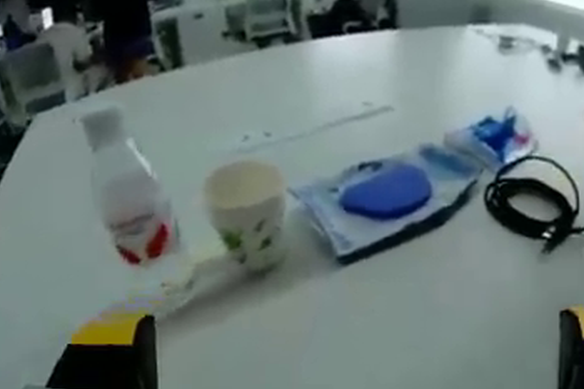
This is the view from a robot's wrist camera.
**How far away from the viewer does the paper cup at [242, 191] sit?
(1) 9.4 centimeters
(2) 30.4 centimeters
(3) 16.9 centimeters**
2

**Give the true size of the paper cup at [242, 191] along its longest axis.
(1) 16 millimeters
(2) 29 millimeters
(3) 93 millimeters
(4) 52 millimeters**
3

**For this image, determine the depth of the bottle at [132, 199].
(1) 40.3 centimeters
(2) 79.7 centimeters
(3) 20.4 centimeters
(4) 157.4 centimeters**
3

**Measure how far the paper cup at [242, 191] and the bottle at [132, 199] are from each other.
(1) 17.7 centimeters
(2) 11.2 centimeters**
2

